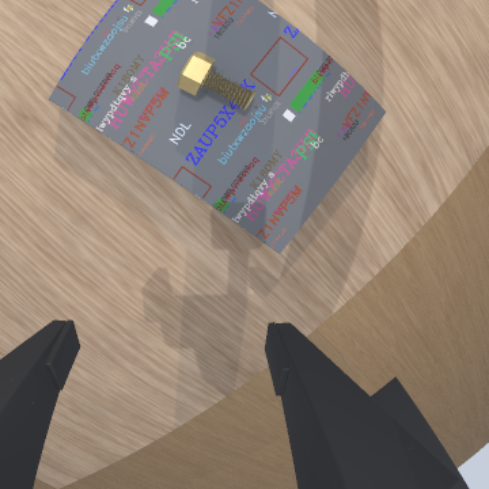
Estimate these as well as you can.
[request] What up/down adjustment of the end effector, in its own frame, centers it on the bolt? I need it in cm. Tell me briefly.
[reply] 9.2 centimetres up.
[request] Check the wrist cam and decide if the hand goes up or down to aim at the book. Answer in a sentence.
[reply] That's a move up.
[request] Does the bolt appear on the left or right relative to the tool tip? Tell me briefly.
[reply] Should be right.
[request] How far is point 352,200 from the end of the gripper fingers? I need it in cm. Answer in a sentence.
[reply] It's 22.4 centimetres.
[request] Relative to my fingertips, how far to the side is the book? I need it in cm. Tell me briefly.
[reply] From here, 1.9 centimetres right.
